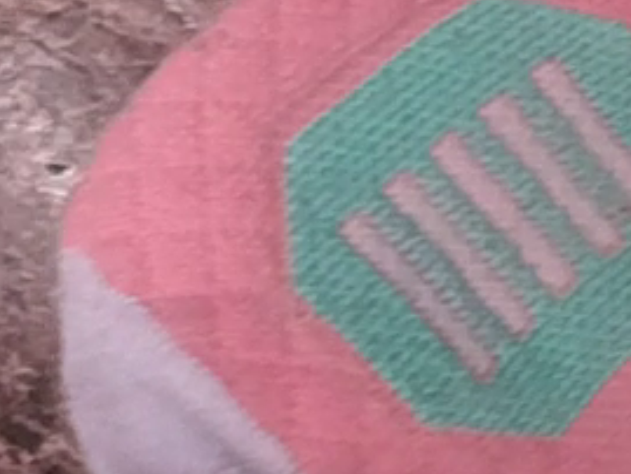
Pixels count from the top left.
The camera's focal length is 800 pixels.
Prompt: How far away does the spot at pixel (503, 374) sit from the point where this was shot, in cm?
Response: 9 cm

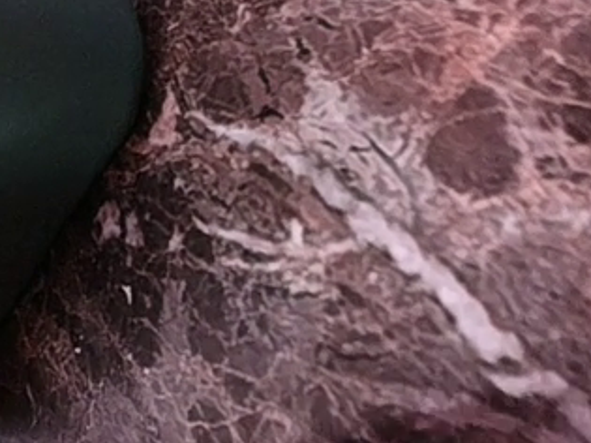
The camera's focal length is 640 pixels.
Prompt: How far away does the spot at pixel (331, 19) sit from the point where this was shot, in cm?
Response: 12 cm

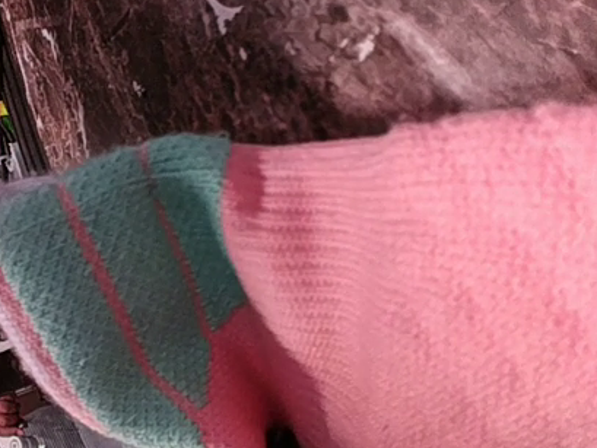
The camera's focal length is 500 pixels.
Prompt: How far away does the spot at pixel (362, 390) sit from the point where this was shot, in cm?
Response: 7 cm

